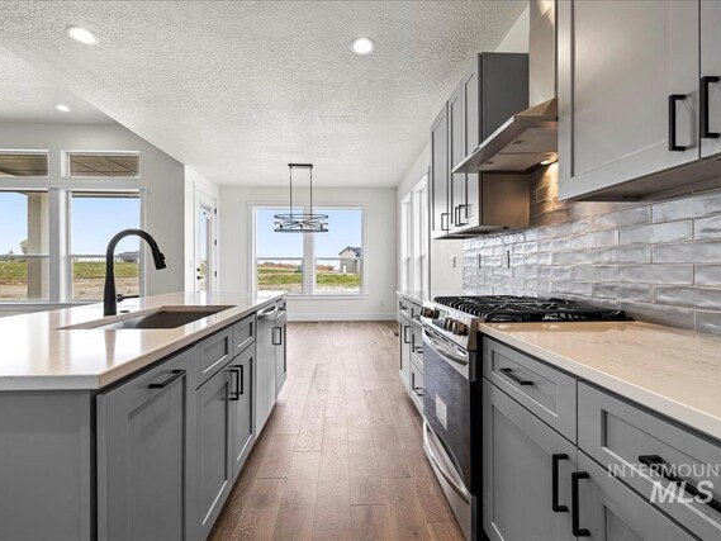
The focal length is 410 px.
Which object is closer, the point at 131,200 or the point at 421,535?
the point at 421,535

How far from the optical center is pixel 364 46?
2893 mm

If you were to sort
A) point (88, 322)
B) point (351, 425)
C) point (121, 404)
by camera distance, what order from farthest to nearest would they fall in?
1. point (351, 425)
2. point (88, 322)
3. point (121, 404)

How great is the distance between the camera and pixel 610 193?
1.44 m

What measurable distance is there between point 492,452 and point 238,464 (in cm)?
121

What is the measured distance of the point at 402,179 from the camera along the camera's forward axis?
721 cm

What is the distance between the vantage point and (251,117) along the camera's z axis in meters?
4.31

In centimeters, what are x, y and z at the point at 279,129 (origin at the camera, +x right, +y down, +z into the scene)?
(-94, -162, 470)

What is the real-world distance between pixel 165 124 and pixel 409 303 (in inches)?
137

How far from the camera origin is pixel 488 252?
3.03 meters

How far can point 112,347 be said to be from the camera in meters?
1.10

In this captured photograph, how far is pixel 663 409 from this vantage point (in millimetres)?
660

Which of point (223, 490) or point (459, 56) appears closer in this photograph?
point (223, 490)

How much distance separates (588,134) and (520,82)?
3.24 feet

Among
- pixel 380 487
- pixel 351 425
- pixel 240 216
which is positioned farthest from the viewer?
pixel 240 216

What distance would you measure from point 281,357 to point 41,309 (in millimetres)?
4831

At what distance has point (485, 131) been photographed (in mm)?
2112

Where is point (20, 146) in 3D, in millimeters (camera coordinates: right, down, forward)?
(-4876, -1783, 5832)

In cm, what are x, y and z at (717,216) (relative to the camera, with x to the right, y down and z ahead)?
(106, -16, 122)

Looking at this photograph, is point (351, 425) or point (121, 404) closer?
point (121, 404)

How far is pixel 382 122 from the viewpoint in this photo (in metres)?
4.42

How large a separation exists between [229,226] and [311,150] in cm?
318

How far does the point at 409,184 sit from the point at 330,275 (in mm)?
2634
